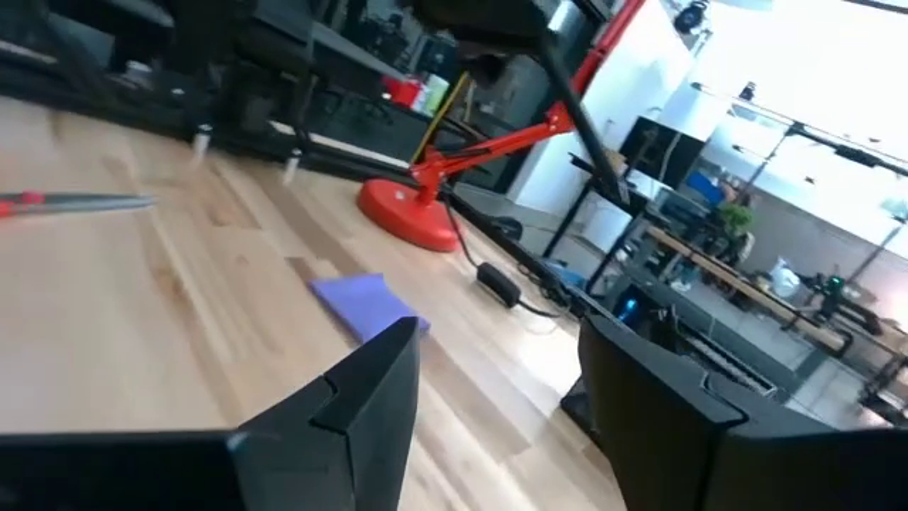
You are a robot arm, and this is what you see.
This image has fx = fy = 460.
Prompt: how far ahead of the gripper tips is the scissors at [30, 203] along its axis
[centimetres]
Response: ~17.3 centimetres

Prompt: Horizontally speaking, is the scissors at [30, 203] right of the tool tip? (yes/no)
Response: No

